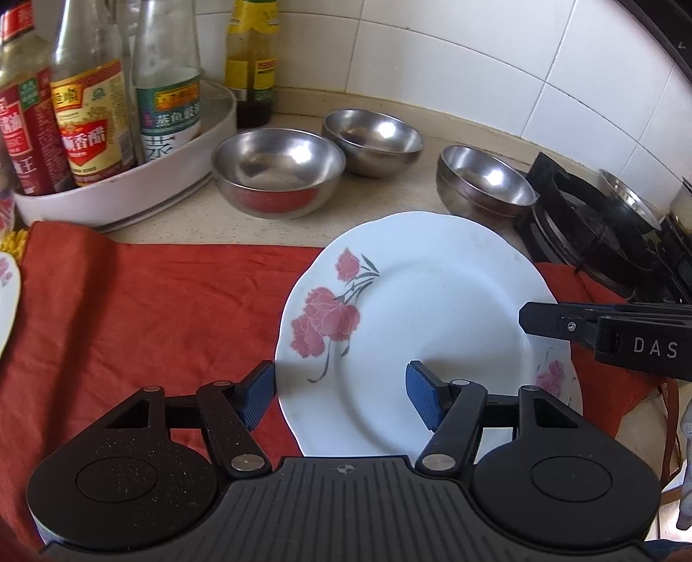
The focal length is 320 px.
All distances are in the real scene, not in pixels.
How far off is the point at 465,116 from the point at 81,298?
1.796ft

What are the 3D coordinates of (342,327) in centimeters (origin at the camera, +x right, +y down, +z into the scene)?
(-0.2, 1.7, 15.5)

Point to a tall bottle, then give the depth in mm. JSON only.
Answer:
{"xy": [251, 60], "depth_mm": 298}

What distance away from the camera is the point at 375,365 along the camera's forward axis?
0.153 m

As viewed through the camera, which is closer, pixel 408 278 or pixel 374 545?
pixel 374 545

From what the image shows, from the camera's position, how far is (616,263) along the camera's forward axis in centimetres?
26.5

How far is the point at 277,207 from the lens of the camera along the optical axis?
0.228 meters

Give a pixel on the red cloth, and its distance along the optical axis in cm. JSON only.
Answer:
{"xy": [151, 311], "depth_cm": 19.3}

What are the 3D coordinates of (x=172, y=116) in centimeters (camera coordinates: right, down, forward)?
(-13.8, -14.0, 20.3)

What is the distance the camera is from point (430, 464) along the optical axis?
6.0 centimetres

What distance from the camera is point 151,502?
0.142 ft

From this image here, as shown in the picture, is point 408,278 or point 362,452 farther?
point 408,278

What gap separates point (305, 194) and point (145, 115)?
15.3cm

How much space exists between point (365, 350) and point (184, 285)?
140 millimetres

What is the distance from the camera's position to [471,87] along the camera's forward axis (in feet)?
1.311

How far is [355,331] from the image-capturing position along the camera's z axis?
156 millimetres

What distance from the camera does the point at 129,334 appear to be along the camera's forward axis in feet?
0.587

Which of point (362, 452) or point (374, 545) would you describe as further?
point (362, 452)

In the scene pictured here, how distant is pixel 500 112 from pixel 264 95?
1.226 ft
